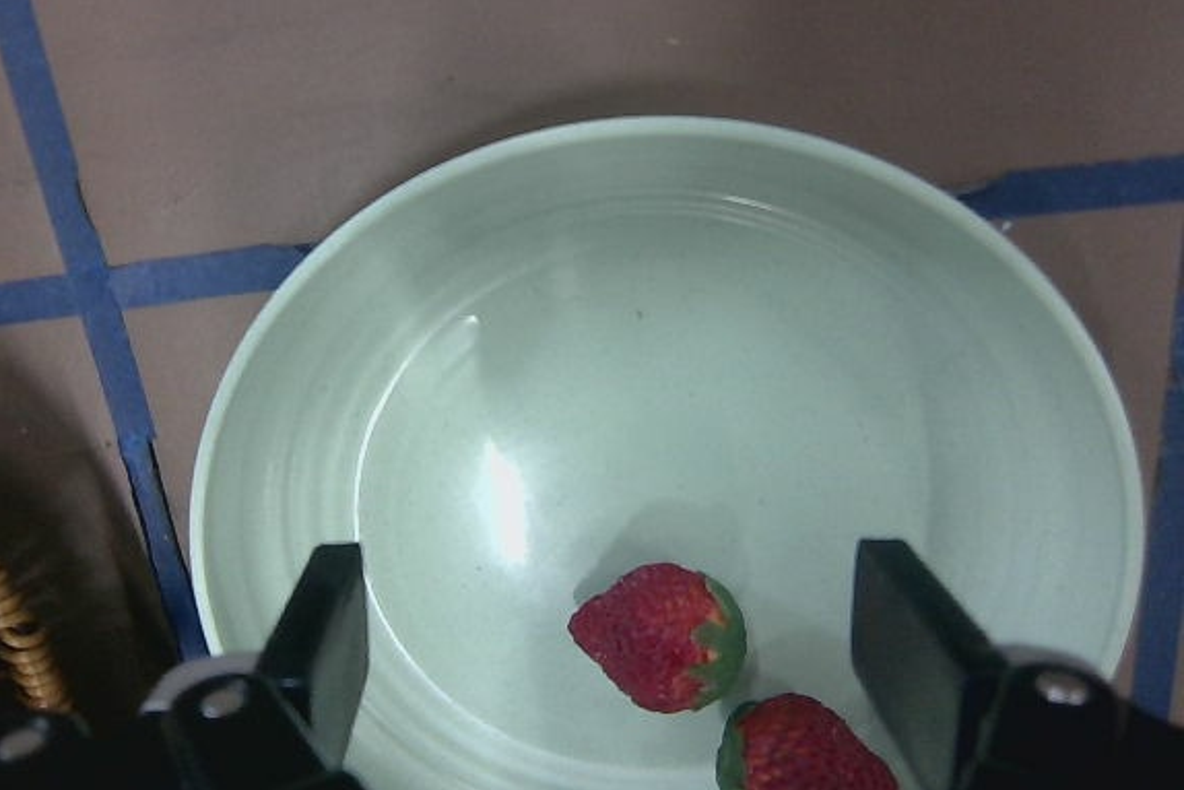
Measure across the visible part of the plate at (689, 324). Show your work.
Physical size ≈ 18.6 cm
Edges: (194, 478), (1139, 478)
Size in pixels = 1139 - 194 = 945 px
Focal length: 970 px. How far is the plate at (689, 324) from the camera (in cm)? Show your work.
Distance = focal length · physical size / size in pixels = 970 · 18.6 / 945 = 19.1 cm
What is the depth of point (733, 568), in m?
0.224
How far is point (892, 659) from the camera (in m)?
0.132
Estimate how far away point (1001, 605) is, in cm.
21.2
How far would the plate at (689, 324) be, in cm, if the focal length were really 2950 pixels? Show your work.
Distance = focal length · physical size / size in pixels = 2950 · 18.6 / 945 = 58.1 cm
